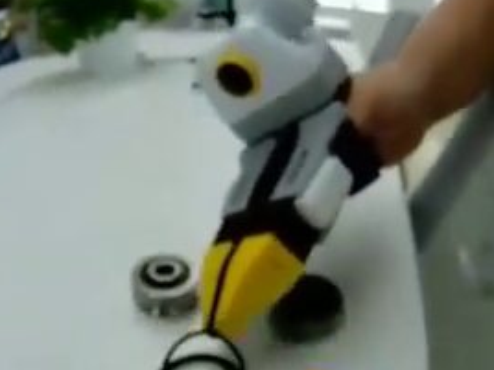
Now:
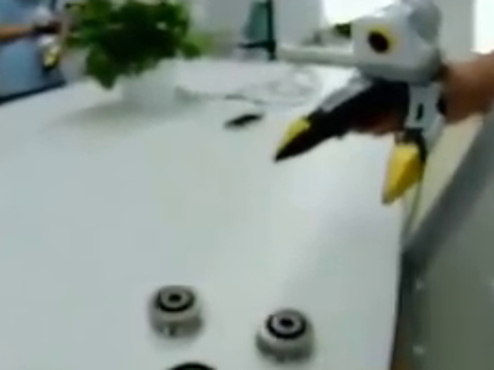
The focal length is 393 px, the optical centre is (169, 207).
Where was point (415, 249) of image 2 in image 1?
[424, 198]
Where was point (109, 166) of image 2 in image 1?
[70, 131]
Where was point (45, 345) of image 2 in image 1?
[6, 338]
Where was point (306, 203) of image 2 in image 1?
hidden
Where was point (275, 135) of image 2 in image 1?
hidden
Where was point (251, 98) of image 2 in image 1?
hidden
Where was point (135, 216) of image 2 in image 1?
[103, 180]
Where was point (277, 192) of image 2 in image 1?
hidden
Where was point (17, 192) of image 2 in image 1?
out of view
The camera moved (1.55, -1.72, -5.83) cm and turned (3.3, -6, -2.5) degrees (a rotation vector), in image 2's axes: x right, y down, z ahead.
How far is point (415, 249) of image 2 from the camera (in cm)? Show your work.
Same point in image 1: (424, 198)
Lens distortion: too large to triangulate
Depth ≈ 35.8 cm
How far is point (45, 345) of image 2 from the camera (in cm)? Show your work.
Same point in image 1: (6, 338)
Lens distortion: too large to triangulate
Depth ≈ 27.7 cm
